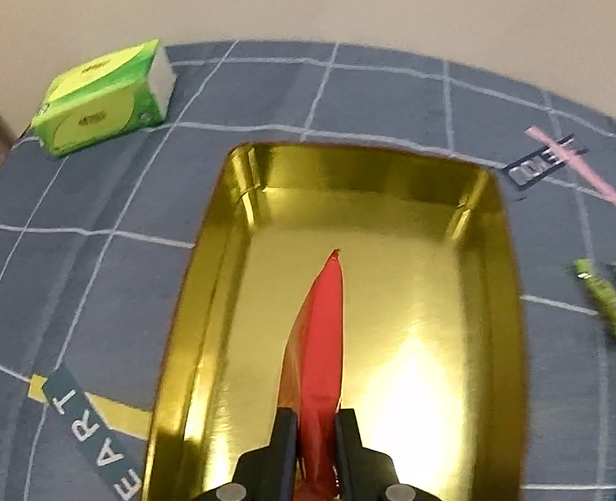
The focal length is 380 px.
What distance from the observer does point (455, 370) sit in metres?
0.21

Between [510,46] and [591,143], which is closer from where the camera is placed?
[591,143]

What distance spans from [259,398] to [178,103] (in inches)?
11.92

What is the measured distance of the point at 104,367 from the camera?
215mm

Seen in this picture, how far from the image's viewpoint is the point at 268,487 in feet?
0.23

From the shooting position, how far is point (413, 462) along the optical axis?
0.18m

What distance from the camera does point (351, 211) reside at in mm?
269

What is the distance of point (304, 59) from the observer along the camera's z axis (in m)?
0.39

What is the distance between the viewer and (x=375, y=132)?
1.044 feet

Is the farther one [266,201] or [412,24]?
[412,24]

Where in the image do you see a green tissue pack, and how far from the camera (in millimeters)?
[102,98], 299 millimeters

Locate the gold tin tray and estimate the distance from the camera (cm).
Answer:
(494, 272), 21.5 cm

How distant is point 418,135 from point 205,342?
0.24 m

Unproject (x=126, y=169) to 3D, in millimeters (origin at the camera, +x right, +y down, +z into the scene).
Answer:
(-161, -78, 312)

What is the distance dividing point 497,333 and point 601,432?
0.11 metres

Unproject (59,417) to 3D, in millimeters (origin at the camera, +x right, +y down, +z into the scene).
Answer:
(-166, 102, 195)

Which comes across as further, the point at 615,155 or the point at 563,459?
the point at 615,155

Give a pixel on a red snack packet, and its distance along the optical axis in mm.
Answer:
(318, 348), 118 mm

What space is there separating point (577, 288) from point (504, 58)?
0.29 m

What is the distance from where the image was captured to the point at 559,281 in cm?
23.6
